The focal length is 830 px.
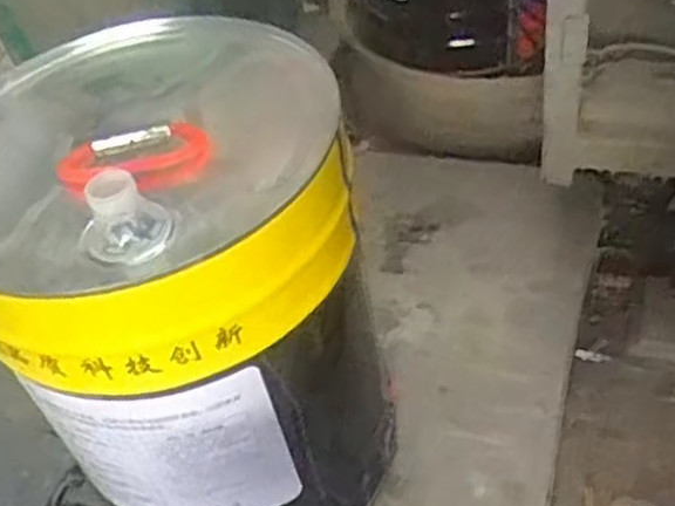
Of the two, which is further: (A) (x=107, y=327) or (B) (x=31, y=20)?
(B) (x=31, y=20)

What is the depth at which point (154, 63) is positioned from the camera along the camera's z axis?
56.6 cm

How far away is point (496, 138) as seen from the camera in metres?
0.96

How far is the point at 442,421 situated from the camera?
71.5 centimetres

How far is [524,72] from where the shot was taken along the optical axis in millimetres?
894

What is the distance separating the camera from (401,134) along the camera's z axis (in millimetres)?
1015

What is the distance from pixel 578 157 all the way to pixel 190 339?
40.7cm

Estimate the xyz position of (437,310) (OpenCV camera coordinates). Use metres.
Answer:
(0.097, 0.056, 0.803)

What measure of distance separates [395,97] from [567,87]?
0.31 metres

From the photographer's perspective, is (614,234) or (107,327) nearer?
(107,327)

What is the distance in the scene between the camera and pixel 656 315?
81.8cm

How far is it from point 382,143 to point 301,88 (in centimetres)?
43.5

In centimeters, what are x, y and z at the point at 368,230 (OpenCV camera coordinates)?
(3.3, -2.4, 87.9)

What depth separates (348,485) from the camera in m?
0.62

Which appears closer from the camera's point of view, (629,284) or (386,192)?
(629,284)

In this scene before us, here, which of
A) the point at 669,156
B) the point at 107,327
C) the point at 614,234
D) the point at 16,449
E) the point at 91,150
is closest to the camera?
the point at 107,327

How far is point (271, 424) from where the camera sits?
0.53 m

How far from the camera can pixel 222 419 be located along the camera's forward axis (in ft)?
1.66

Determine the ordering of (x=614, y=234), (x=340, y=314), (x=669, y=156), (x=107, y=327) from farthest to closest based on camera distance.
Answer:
(x=614, y=234), (x=669, y=156), (x=340, y=314), (x=107, y=327)

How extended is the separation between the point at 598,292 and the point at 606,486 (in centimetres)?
21.1

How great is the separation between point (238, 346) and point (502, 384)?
34.4cm

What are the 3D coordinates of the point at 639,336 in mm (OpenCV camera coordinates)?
(297, 82, 810)

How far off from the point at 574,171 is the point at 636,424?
23.9cm
